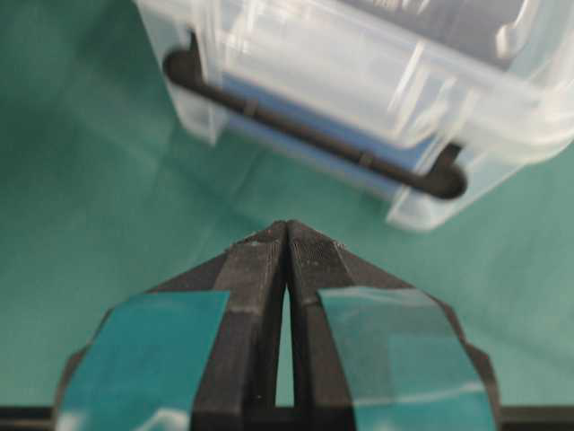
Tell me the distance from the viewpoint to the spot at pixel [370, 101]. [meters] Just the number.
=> 0.211
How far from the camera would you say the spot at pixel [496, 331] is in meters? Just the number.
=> 0.345
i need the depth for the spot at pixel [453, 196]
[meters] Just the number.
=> 0.264
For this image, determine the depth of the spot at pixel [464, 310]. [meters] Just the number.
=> 0.347
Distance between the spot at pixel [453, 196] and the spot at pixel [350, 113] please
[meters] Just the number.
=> 0.075
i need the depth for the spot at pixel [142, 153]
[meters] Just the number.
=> 0.360
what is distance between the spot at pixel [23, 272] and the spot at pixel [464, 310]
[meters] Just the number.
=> 0.265
